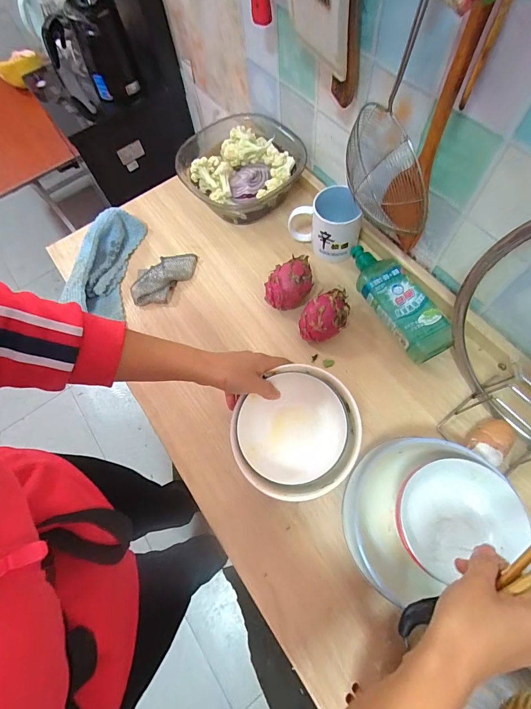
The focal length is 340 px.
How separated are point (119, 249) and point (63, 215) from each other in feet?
4.224

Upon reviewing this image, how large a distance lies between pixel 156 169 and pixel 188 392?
0.732 metres

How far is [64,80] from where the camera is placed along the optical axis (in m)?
0.926

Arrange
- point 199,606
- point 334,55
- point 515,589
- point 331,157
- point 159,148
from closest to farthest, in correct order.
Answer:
point 515,589 → point 334,55 → point 331,157 → point 159,148 → point 199,606

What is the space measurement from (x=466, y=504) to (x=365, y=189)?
0.406m

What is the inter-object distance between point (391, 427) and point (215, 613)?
2.989ft

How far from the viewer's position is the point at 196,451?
0.510m

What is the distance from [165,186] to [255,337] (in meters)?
0.382

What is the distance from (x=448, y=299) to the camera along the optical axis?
1.687ft

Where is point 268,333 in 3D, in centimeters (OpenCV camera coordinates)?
(0.4, -3.5, 57.4)

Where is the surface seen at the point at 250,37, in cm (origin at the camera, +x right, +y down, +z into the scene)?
(-2.3, -49.0, 53.2)

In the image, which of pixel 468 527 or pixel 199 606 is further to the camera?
pixel 199 606

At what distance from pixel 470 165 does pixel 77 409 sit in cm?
133.6

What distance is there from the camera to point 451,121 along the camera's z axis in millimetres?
370

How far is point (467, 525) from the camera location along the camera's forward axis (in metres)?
0.396

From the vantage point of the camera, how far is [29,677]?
0.174 m

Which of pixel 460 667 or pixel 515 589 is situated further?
pixel 515 589

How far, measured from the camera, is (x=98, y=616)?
297 millimetres

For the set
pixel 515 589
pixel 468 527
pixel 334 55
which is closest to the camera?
pixel 515 589

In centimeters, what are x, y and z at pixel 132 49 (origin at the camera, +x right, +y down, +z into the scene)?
(-27.6, -63.3, 71.4)

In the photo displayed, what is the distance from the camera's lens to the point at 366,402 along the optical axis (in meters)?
0.511

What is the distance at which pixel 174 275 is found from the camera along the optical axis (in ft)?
1.914

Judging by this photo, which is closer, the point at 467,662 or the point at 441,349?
the point at 467,662
